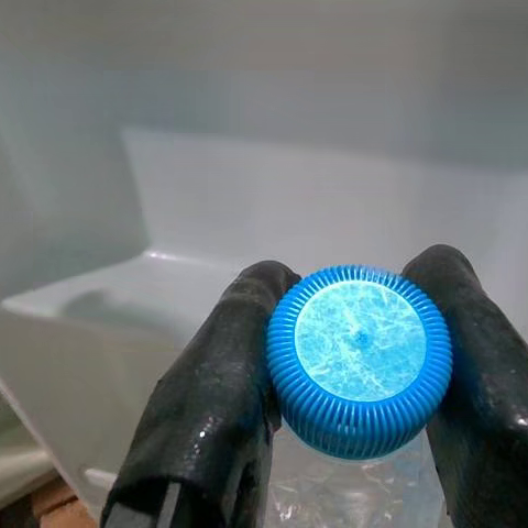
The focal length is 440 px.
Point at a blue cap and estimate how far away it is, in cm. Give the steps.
Pixel: (360, 352)
Endpoints: (337, 267), (384, 455)
Size in the image = √((384 − 337)² + (455 − 267)²) = 194 px
Real size ≈ 3.1 cm
Depth = focal length × real size ÷ size in the image = 440 × 3.1 ÷ 194 = 7.0 cm
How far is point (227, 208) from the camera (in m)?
0.294
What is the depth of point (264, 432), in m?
0.065
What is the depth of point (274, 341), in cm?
7.0
